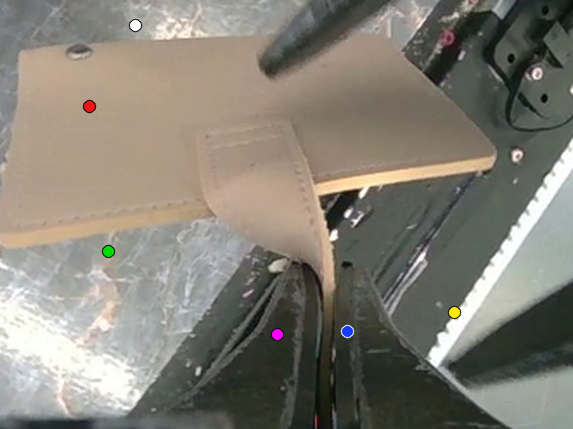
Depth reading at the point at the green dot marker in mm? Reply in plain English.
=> Approximately 391 millimeters.
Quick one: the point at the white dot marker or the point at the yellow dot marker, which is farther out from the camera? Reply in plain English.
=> That's the point at the yellow dot marker.
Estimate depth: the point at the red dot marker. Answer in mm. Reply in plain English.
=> 182 millimeters, roughly.
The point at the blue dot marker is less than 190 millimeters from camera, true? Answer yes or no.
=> yes
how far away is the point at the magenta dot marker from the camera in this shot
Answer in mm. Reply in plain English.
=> Estimated at 103 millimeters.
